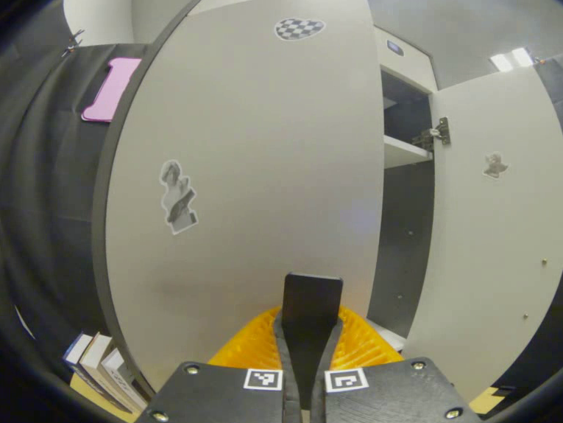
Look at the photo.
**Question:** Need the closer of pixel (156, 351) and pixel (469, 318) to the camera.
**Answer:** pixel (156, 351)

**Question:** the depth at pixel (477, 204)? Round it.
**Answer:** 10 in

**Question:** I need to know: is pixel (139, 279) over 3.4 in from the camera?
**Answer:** yes

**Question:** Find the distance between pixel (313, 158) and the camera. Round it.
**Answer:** 7 in

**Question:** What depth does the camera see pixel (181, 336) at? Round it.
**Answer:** 6 in

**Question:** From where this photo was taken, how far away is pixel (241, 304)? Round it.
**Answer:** 6 in

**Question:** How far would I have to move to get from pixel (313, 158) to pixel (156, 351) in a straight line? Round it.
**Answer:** 9 in

